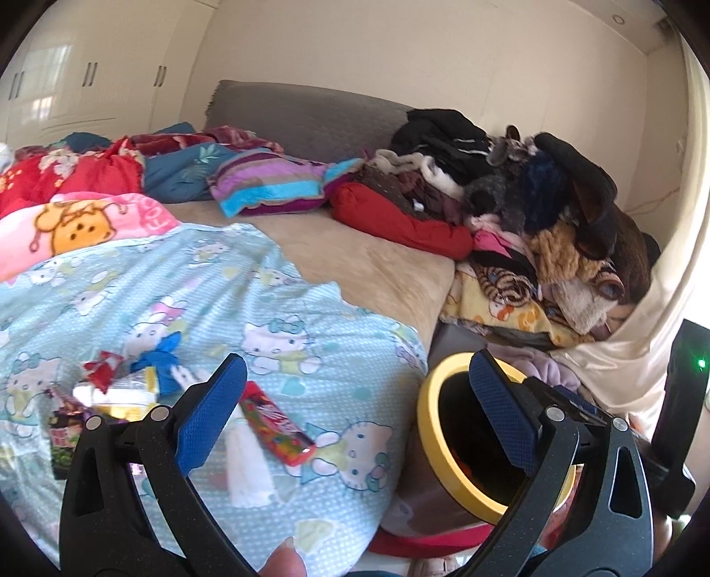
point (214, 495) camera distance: 149 mm.
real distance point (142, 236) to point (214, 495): 504 mm.
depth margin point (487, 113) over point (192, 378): 1115 mm.
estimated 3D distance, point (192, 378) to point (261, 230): 532 mm.
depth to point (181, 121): 2095 mm.
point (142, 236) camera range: 431 mm.
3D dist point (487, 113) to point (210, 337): 1819 mm.
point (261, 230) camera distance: 676 mm.
